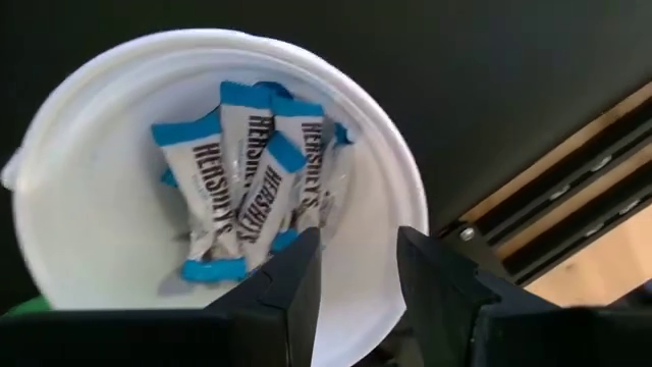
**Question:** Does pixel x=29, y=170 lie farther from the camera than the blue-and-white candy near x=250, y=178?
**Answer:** No.

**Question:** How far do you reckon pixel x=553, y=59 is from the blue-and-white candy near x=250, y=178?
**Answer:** The distance from pixel x=553, y=59 to the blue-and-white candy near x=250, y=178 is 0.221 meters.

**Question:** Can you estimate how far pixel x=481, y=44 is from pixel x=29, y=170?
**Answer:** Pixel x=29, y=170 and pixel x=481, y=44 are 0.247 meters apart.

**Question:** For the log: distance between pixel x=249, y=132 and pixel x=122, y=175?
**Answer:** The distance of pixel x=249, y=132 from pixel x=122, y=175 is about 0.061 meters.

